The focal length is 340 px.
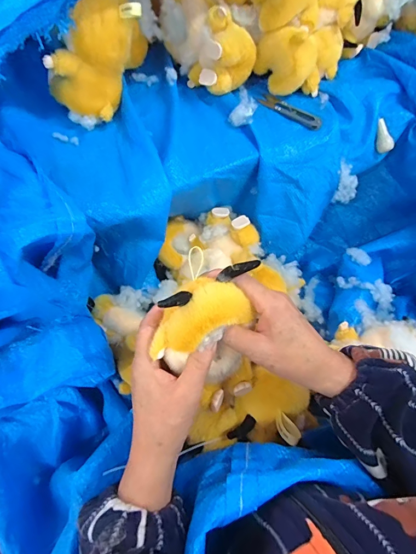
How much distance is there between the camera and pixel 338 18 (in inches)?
17.73

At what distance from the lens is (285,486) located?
26.8cm

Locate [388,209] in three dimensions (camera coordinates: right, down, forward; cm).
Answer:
(30.7, -11.5, 58.6)

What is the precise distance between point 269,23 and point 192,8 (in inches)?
3.98

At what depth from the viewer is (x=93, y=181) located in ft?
1.30

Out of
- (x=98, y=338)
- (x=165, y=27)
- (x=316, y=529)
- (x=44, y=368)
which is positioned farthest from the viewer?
(x=165, y=27)

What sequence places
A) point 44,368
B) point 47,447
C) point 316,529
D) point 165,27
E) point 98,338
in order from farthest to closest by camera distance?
point 47,447, point 165,27, point 98,338, point 44,368, point 316,529

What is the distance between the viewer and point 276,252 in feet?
1.81

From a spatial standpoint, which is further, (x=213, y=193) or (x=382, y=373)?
(x=213, y=193)

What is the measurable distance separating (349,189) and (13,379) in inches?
19.13

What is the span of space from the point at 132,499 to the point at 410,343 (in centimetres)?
34.0

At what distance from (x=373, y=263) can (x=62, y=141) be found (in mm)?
468

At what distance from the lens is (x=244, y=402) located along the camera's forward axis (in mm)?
379

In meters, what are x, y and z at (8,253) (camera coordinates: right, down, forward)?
(-0.164, -0.019, 0.283)

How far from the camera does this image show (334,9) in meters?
0.44

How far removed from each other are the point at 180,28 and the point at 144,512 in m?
0.54

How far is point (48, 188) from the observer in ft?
1.10

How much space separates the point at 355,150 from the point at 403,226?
18.0 centimetres

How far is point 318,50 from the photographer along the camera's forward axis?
1.508 ft

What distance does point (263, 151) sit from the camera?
44.1 centimetres

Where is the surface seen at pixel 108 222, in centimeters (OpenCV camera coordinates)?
(-11.2, -6.1, 38.7)

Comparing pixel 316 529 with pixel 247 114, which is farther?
pixel 247 114

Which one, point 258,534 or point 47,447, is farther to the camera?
point 47,447
